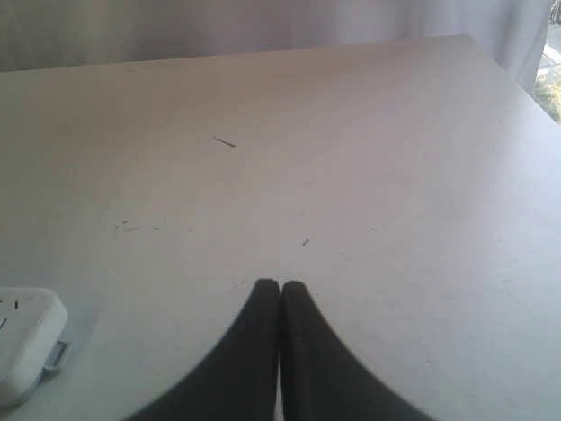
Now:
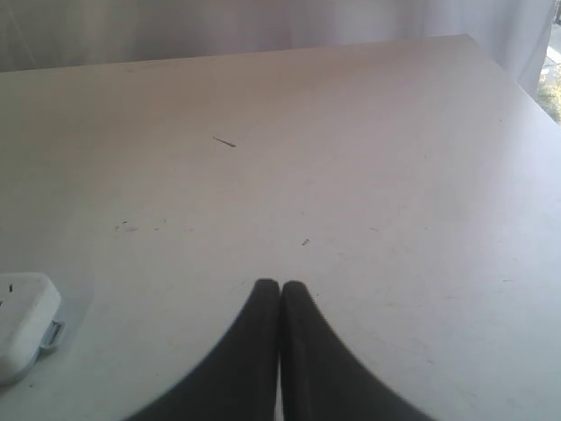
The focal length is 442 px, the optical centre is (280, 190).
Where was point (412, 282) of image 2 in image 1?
[411, 283]
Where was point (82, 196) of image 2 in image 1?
[82, 196]
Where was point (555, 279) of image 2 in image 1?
[554, 279]
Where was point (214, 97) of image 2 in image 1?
[214, 97]
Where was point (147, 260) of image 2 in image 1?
[148, 260]
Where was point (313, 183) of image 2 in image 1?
[313, 183]
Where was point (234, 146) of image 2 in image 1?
[234, 146]
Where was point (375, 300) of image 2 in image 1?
[374, 301]
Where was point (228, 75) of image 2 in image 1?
[228, 74]
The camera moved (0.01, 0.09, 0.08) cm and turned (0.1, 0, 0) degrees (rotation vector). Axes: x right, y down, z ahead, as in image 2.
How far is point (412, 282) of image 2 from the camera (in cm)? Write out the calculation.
In image 1: (411, 283)
Lens distortion: small
Without the rotation = (411, 283) rotated by (-0.1, 0, 0) degrees = (411, 284)
Disparity in y = 284 - 282 = 2 px, too small to triangulate
Depth by eye ~ 29.5 cm
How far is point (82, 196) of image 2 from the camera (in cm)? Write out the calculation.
In image 1: (82, 196)
Lens distortion: small
Without the rotation = (82, 196) rotated by (-0.1, 0, 0) degrees = (82, 197)
Disparity in y = 197 - 196 = 1 px, too small to triangulate
Depth by eye ~ 41.4 cm
